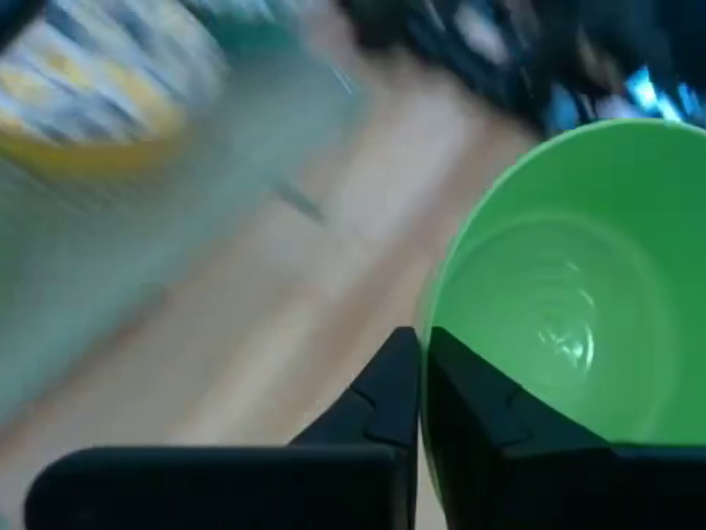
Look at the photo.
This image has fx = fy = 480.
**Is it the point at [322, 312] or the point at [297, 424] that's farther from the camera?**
The point at [322, 312].

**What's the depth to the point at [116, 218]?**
387 mm.

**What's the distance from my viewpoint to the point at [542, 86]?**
605 mm.

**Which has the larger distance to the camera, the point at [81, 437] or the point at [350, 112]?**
The point at [350, 112].

